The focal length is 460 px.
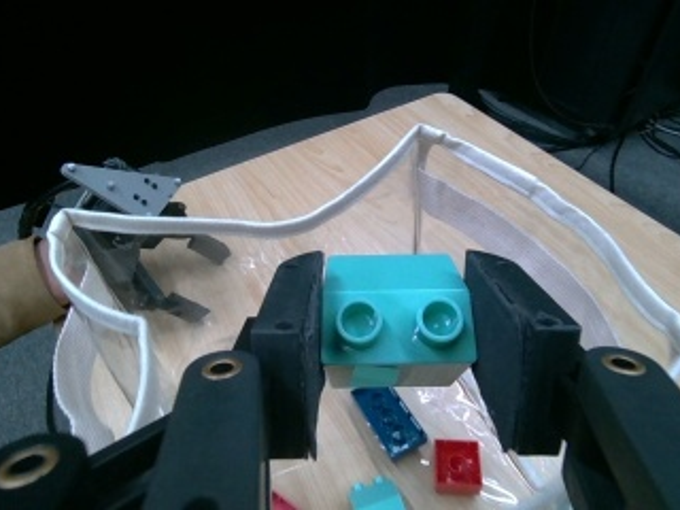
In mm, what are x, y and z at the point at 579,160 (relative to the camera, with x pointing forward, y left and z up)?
(1629, -862, 341)

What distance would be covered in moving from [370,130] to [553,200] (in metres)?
0.447

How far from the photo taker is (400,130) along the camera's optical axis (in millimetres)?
649

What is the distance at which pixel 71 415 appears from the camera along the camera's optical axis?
20.8 cm

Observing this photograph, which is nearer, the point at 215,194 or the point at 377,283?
the point at 377,283

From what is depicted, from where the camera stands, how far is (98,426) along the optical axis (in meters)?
0.221

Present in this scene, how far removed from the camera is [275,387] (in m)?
0.074

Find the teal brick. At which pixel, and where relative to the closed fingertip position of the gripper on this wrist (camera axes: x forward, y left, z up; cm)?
(394, 315), offset (-1.8, 0.1, -0.6)

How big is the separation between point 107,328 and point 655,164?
1.891 m

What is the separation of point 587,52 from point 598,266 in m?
1.334

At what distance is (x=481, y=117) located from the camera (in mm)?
664

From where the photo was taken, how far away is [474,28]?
1550 millimetres

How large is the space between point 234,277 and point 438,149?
0.269 meters

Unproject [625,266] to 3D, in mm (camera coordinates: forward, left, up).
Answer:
(198, -126, -5)

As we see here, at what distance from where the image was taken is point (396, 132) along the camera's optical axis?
0.643 meters

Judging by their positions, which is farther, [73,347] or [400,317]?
[73,347]

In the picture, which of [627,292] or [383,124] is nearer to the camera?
[627,292]

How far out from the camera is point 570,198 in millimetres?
536
